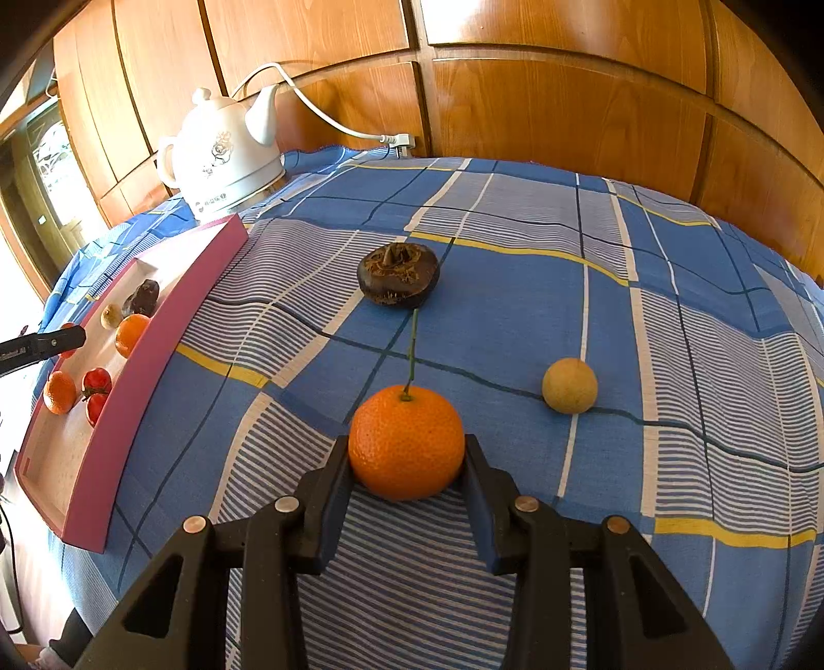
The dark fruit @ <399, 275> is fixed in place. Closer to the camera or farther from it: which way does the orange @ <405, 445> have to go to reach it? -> Farther
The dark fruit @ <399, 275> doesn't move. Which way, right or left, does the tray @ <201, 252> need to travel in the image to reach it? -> Right
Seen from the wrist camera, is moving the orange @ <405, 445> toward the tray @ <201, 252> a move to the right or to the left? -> Left
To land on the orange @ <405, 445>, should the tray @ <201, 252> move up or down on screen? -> Down
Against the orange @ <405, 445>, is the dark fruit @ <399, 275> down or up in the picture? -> Up
